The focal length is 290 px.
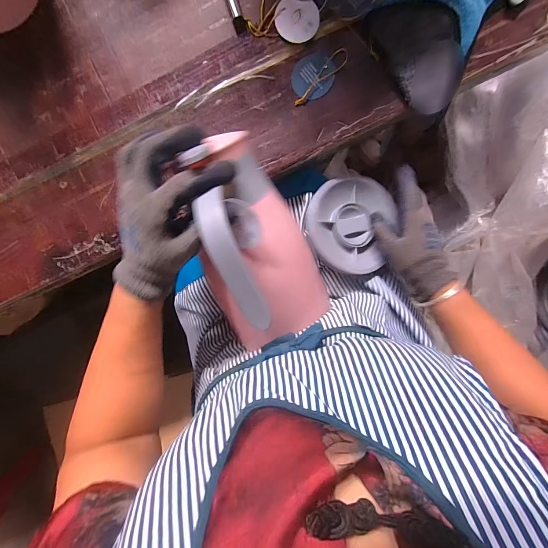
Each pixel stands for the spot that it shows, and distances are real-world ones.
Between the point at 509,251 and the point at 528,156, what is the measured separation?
0.15 m

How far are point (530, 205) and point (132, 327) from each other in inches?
21.71

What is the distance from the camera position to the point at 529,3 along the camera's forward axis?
1.098 feet

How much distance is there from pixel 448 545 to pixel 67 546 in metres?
0.23

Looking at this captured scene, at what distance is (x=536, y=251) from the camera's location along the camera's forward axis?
0.51m

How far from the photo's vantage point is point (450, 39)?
0.33m

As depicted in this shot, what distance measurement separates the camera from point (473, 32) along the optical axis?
1.087 ft

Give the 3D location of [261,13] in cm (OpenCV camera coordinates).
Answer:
(-1.5, -31.2, 34.6)

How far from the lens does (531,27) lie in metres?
0.34

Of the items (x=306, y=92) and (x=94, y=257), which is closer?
(x=306, y=92)

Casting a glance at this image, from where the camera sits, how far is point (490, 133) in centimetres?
49.2

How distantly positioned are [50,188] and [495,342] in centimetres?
59.2

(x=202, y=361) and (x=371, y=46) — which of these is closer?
(x=371, y=46)

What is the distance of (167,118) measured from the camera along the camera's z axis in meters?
0.36

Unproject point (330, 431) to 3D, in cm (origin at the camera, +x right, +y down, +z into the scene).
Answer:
(3.4, 9.7, 18.3)

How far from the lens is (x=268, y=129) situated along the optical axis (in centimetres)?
36.5

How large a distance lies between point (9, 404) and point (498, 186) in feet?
6.45

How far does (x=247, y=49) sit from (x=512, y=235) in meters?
0.48

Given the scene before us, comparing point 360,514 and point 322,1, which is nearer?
point 360,514

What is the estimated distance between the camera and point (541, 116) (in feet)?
1.40

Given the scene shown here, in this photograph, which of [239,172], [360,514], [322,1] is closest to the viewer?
[360,514]

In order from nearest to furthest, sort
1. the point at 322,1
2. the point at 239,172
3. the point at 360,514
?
the point at 360,514, the point at 239,172, the point at 322,1

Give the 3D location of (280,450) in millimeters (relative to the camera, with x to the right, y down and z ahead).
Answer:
(4, 102, 172)
